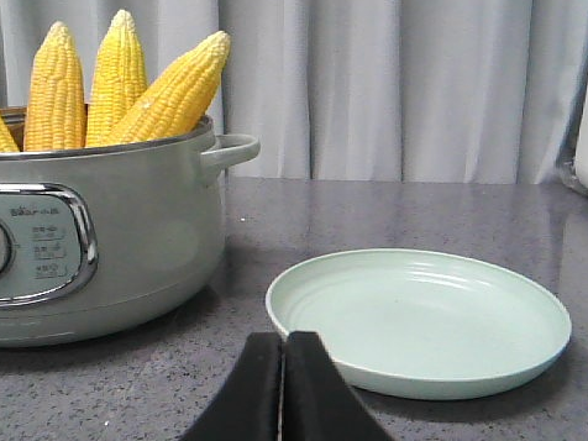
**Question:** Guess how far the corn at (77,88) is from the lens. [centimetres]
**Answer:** Approximately 52.5 cm.

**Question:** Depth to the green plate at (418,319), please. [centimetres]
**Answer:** Its depth is about 43.3 cm.

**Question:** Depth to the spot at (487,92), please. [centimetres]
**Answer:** Around 80.8 cm.

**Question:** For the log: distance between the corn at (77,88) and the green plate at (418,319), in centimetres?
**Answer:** About 34.1 cm, straight-line.

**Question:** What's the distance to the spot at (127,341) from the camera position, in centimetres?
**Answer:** 42.0 cm.

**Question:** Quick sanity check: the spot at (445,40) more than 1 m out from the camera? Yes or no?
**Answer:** No.

